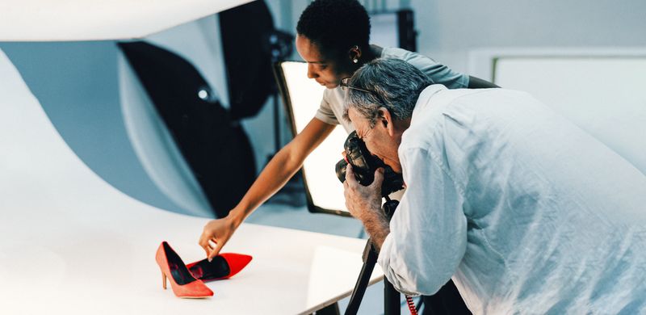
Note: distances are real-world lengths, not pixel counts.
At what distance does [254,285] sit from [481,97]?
0.67m

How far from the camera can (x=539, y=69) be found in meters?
2.11

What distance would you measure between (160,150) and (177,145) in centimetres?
19

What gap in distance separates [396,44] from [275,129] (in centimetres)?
93

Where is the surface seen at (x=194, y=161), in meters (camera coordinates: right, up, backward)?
(-0.64, -0.02, -3.30)

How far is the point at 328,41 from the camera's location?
4.61 ft

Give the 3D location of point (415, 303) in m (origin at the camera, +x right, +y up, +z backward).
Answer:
(0.36, -0.58, -2.64)

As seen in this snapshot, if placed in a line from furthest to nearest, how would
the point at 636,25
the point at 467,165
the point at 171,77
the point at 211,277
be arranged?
the point at 171,77
the point at 636,25
the point at 211,277
the point at 467,165

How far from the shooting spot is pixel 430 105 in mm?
1009

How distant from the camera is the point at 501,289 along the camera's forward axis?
39.7 inches

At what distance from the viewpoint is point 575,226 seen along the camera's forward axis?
964mm

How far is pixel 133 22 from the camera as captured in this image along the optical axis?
1.69m

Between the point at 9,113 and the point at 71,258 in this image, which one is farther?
the point at 9,113

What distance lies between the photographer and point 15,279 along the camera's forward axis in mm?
1545

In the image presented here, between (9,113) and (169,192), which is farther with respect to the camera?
(169,192)

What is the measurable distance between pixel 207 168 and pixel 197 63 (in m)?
0.65

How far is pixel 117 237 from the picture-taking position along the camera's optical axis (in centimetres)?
185

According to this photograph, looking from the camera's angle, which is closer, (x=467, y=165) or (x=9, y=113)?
(x=467, y=165)

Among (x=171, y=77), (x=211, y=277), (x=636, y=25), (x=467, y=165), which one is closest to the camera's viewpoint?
(x=467, y=165)

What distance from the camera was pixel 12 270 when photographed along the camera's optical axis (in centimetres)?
161

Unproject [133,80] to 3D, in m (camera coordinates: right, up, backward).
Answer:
(-0.83, 0.34, -2.95)

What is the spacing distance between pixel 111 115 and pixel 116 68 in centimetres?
31

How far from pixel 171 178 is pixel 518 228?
237 centimetres
